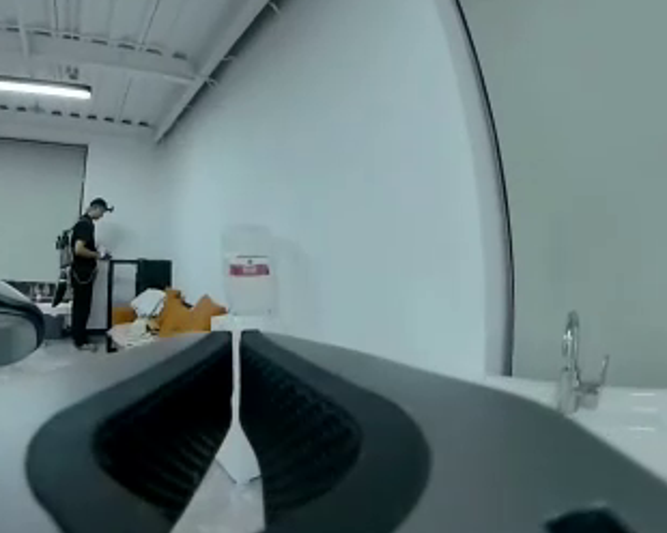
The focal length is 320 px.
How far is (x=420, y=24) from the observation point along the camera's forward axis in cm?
97.4

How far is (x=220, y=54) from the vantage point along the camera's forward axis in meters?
1.98

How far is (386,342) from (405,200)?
513 millimetres

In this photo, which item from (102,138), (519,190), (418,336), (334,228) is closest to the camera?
(519,190)

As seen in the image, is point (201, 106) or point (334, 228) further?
point (201, 106)

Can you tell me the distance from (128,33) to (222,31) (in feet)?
2.57

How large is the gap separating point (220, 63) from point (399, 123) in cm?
204.3

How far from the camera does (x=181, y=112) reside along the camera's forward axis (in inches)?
126.78

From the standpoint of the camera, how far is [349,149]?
4.322ft

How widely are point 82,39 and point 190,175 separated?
165.8 centimetres

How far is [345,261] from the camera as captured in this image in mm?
1396

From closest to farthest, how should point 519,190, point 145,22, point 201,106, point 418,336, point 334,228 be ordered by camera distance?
point 519,190 < point 418,336 < point 334,228 < point 145,22 < point 201,106

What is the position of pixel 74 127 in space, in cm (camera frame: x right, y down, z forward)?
(-323.9, -164.1, 297.2)

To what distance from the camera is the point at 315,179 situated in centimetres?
150.3

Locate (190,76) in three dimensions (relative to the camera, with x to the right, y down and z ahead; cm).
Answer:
(-116.0, -159.9, 224.0)

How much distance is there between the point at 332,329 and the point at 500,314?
0.68m

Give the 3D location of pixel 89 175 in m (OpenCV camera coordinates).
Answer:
(-3.025, -1.027, 3.194)

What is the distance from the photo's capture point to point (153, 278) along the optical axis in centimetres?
341.2

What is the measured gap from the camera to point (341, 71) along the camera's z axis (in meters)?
1.29

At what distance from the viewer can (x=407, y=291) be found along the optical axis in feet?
3.86

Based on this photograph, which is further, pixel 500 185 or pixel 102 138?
pixel 102 138

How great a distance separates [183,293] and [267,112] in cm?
224.2

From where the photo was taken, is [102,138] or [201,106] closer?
[201,106]
